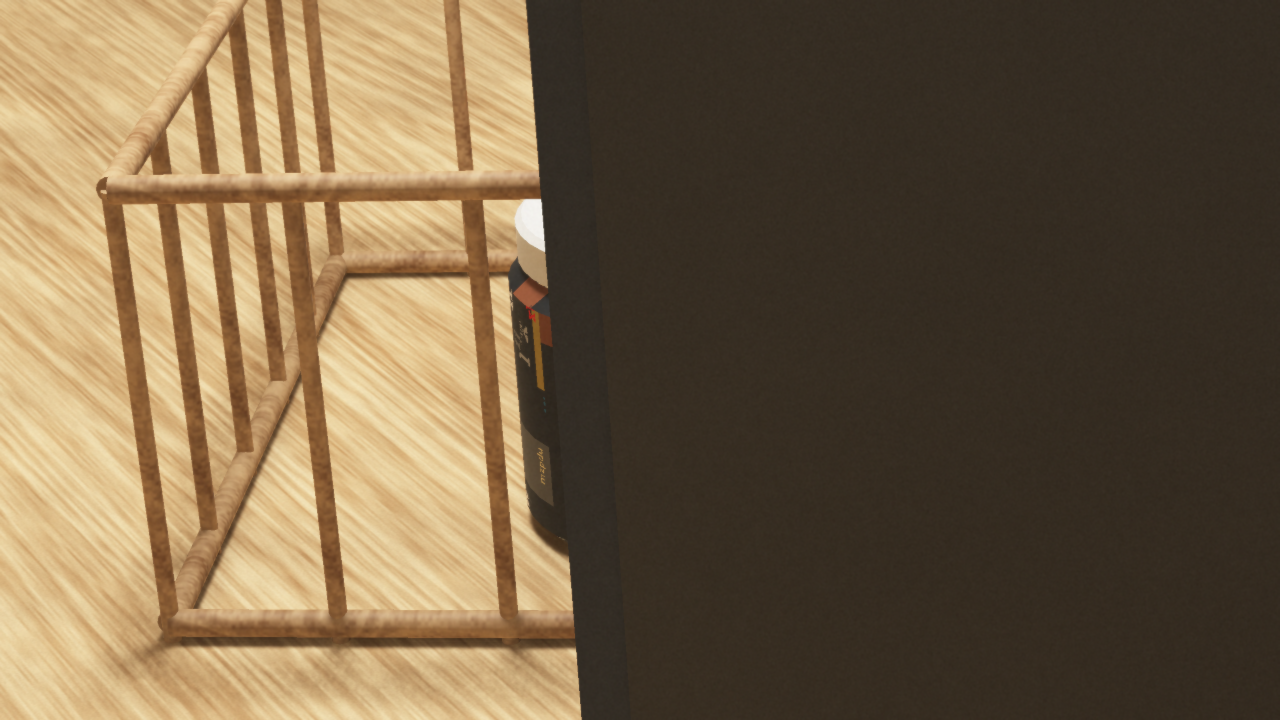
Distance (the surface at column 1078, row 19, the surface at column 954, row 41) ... 0.8 inches
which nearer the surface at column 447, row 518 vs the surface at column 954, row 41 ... the surface at column 954, row 41
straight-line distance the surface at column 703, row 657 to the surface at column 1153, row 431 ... 3.5 inches
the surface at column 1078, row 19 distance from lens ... 19.0 inches
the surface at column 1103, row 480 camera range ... 20.2 inches
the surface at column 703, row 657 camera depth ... 21.5 inches
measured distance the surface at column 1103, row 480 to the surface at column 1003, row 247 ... 1.7 inches
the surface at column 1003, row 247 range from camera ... 19.7 inches
